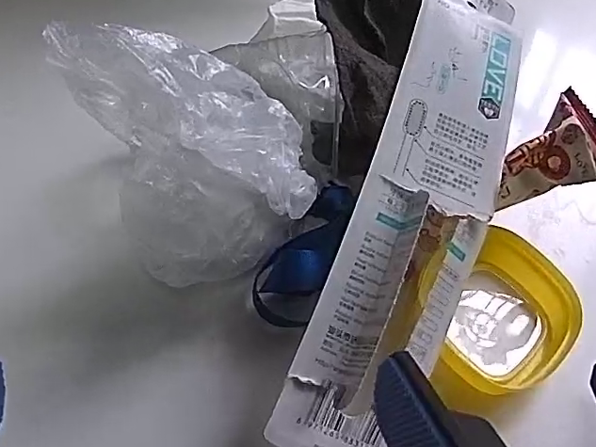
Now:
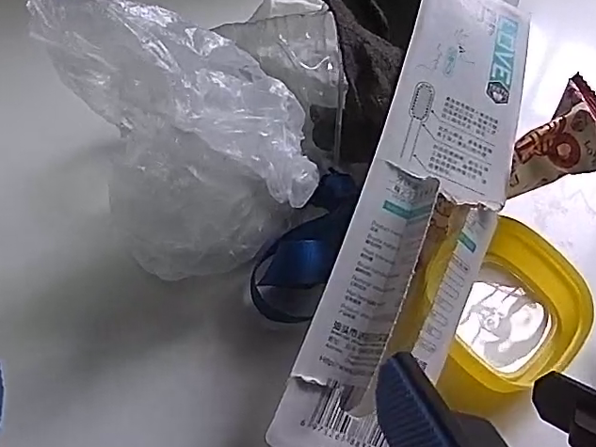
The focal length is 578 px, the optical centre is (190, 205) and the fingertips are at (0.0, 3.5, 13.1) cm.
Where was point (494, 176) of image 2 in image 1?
[484, 188]
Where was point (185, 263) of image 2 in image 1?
[191, 270]
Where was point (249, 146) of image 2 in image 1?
[249, 163]
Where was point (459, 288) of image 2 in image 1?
[448, 295]
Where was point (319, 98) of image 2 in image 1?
[320, 113]
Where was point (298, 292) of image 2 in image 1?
[297, 298]
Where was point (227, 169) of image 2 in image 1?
[229, 184]
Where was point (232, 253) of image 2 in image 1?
[235, 262]
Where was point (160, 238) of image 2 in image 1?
[168, 247]
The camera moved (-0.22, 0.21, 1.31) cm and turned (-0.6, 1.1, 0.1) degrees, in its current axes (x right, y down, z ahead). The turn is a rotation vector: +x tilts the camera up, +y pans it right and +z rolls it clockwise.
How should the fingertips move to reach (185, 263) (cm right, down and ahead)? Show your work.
In image 1: (191, 270)
Lens distortion: small
Corrected for the turn = (191, 270) rotated by (0.6, -1.1, -0.1) degrees = (180, 264)
Shift in x = 180 - 185 = -5 px, too small to triangulate
Depth by eye: about 19.0 cm
Right of the camera = (x - centre x) * depth / focal length = (185 - 190) * 19.0 / 578 = -0.2 cm
Down from the camera = (y - centre y) * depth / focal length = (263 - 205) * 19.0 / 578 = 1.9 cm
Offset = (right, down, depth) - fingertips = (-0.2, 1.9, 19.0) - (0.0, 3.5, 13.1) = (-0.2, -1.6, 5.9) cm
Would closing now pinch that exact spot? no
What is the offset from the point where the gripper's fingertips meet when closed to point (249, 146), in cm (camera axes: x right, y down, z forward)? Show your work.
In image 1: (249, 163)
Lens distortion: too large to triangulate
Depth by eye: about 17.3 cm
Right of the camera = (x - centre x) * depth / focal length = (249 - 190) * 17.3 / 578 = 1.8 cm
Down from the camera = (y - centre y) * depth / focal length = (146 - 205) * 17.3 / 578 = -1.8 cm
Offset = (right, down, depth) - fingertips = (1.8, -1.8, 17.3) - (0.0, 3.5, 13.1) = (1.8, -5.3, 4.2) cm
Would closing now pinch that exact spot? no
